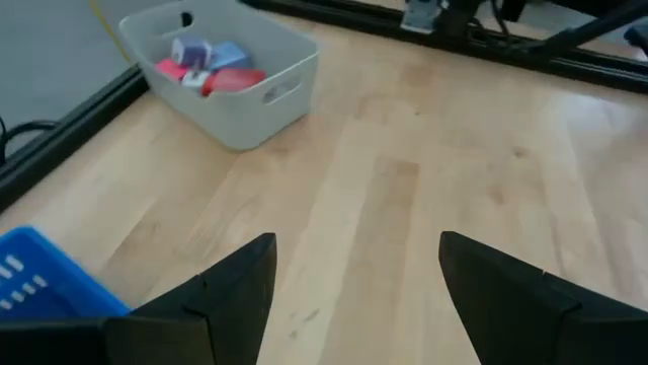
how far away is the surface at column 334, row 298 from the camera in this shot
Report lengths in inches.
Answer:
10.6 inches
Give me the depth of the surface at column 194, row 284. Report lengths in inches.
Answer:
2.7 inches
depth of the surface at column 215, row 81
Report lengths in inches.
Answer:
14.3 inches
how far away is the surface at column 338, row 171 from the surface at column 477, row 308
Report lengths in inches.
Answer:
10.8 inches
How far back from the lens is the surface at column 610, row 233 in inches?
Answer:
13.1 inches
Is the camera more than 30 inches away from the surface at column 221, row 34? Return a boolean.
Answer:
False
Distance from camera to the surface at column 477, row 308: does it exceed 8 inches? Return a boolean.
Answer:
False
